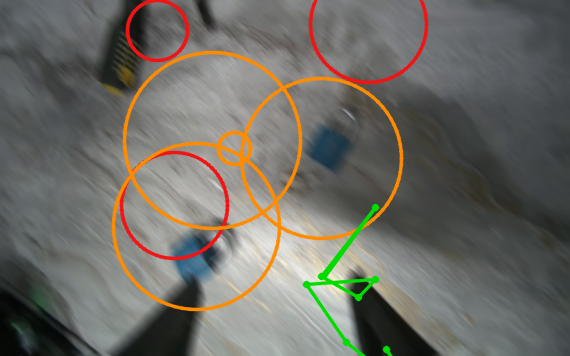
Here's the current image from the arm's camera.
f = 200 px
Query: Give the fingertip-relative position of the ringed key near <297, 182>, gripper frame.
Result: Right: 21 millimeters, up: 7 millimeters, forward: 82 millimeters
